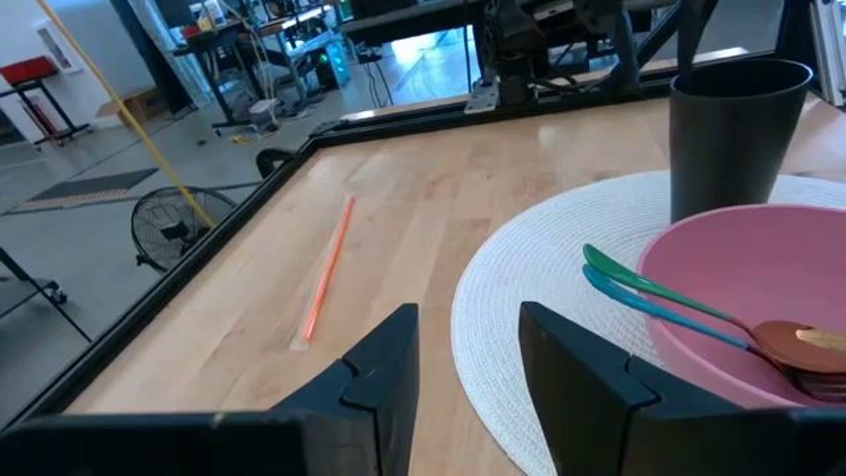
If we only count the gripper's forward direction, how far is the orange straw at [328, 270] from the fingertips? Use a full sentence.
For the fingertips to be even with the orange straw at [328, 270], the arm must advance 32.0 cm.
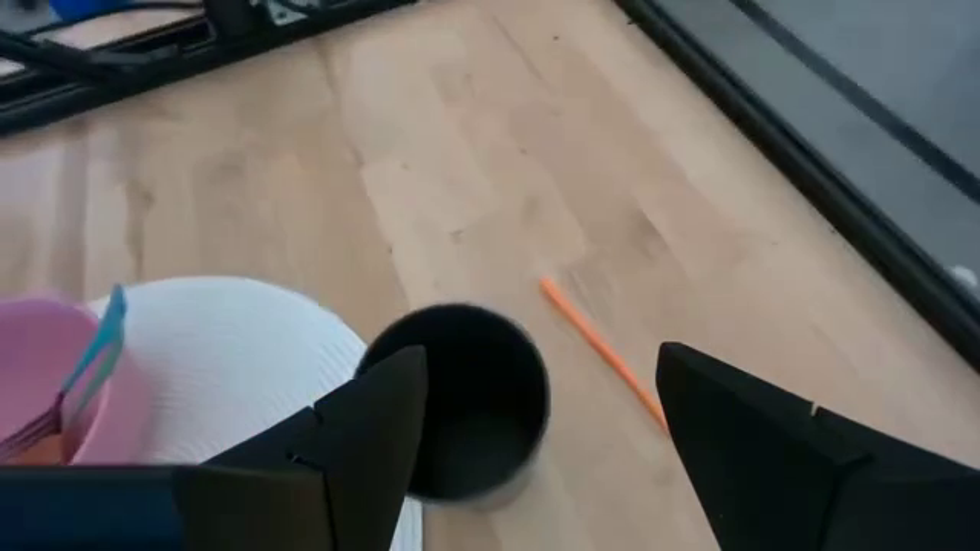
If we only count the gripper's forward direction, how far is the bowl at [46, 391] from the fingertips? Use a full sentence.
For the fingertips to be even with the bowl at [46, 391], the arm must advance 17.9 cm.
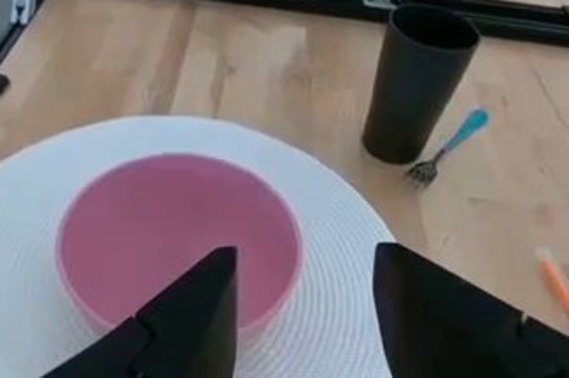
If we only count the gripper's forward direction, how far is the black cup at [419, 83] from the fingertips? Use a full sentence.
For the fingertips to be even with the black cup at [419, 83], the arm must advance 36.5 cm.
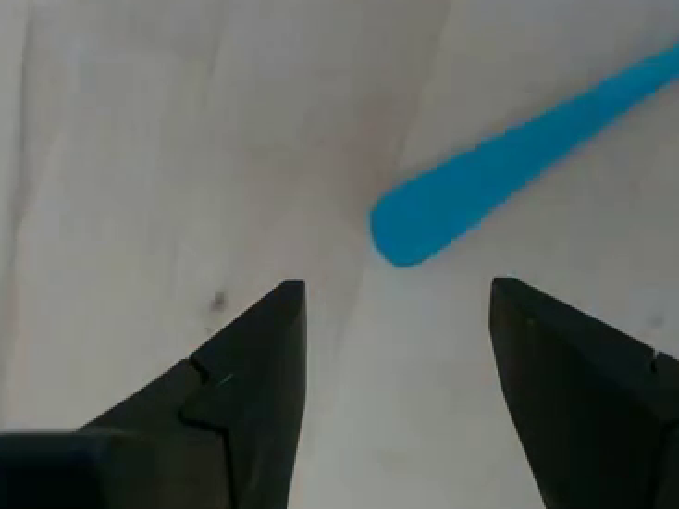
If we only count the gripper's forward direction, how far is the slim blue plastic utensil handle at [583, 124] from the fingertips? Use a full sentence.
For the fingertips to be even with the slim blue plastic utensil handle at [583, 124], the arm must advance 2.7 cm.
